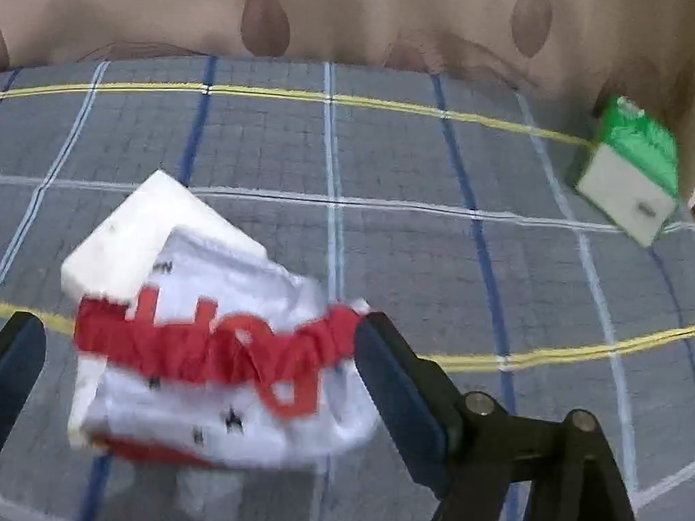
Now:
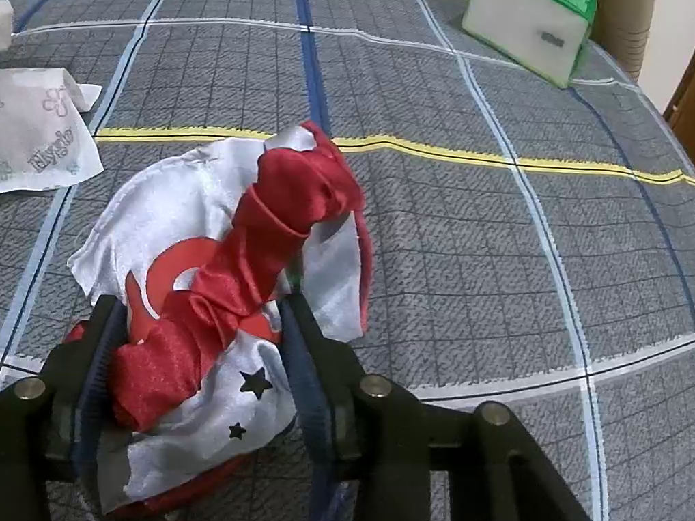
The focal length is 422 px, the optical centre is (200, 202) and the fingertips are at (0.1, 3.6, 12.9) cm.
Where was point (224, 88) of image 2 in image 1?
[427, 301]
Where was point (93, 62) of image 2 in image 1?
[300, 258]
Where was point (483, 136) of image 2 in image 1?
[596, 327]
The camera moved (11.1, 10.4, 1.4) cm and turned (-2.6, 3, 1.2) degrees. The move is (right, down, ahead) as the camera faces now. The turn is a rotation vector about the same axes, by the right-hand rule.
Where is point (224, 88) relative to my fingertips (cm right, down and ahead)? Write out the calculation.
Match in image 1: (427, 301)
Lens distortion: too large to triangulate
Depth ~ 20.9 cm
Right of the camera ~ 1.2 cm
Down from the camera ~ -5.8 cm
Offset = (right, down, depth) - fingertips = (1.2, -5.8, 20.9) - (0.1, 3.6, 12.9) = (1.1, -9.4, 8.0) cm
If I closed now, would that point be between the fingertips? no
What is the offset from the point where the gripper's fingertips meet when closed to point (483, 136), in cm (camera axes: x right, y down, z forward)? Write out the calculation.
Match in image 1: (596, 327)
Lens distortion: too large to triangulate
Depth ~ 18.0 cm
Right of the camera ~ 14.6 cm
Down from the camera ~ -3.4 cm
Offset = (right, down, depth) - fingertips = (14.6, -3.4, 18.0) - (0.1, 3.6, 12.9) = (14.5, -7.0, 5.1) cm
If I closed now, would that point be between the fingertips? no
